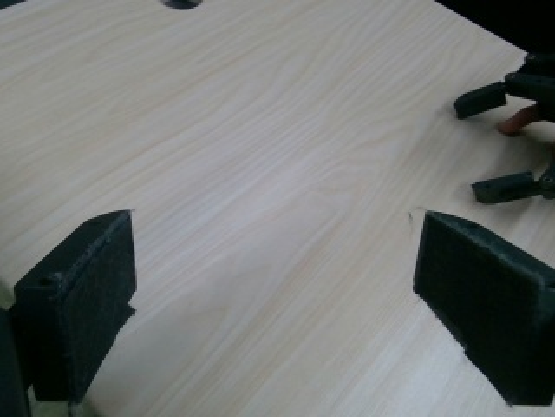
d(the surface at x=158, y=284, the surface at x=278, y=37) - 28.6 cm.
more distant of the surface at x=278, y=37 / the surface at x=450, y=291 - The surface at x=278, y=37.
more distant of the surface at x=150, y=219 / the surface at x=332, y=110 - The surface at x=332, y=110.
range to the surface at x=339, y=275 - 26.7 cm.
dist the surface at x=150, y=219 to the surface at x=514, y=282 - 23.0 cm.
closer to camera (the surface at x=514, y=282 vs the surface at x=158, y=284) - The surface at x=514, y=282.
